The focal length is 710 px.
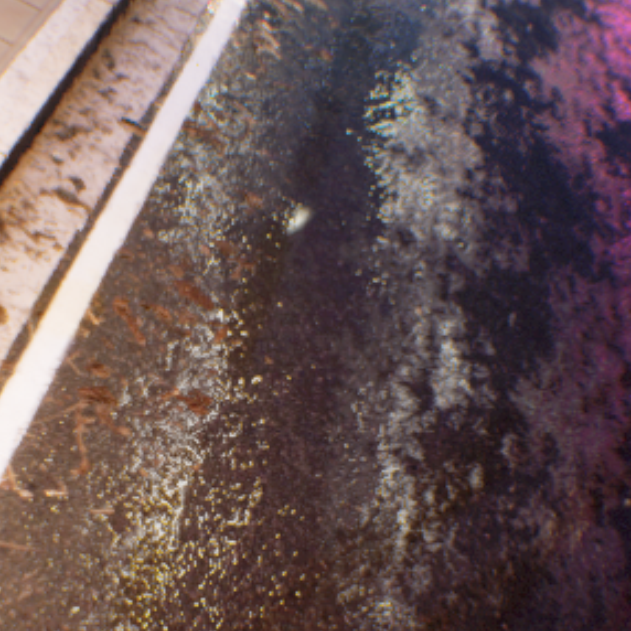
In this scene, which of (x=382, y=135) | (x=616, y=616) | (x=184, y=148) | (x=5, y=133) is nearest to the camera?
(x=5, y=133)

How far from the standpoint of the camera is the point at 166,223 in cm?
356

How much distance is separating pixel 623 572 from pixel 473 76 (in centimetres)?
379

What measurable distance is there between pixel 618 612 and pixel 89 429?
2.63m

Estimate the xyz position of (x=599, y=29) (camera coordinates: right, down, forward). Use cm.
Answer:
(248, -249, 746)

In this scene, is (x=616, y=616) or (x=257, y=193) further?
(x=257, y=193)

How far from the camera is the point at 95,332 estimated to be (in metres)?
2.99

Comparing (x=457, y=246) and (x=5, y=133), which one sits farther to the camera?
(x=457, y=246)

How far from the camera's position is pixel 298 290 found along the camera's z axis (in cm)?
371

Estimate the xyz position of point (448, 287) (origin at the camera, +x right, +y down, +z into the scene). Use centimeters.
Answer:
(72, -12, 428)

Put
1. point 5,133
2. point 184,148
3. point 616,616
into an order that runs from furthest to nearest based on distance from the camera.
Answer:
point 184,148, point 616,616, point 5,133

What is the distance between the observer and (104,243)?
3.30m

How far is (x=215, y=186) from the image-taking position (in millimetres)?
3881

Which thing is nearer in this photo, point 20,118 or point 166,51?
point 20,118

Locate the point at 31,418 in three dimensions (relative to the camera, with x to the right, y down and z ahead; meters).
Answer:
(-1.12, 0.40, 2.61)

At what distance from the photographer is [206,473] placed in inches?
111

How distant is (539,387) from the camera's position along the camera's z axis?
4.13 m

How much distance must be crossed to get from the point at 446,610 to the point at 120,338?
184 cm

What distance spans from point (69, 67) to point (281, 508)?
2.39 meters

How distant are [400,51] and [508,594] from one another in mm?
3929

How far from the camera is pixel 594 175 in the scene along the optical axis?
19.1ft

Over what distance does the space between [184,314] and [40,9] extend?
5.88ft

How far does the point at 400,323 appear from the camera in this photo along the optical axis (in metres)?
3.92
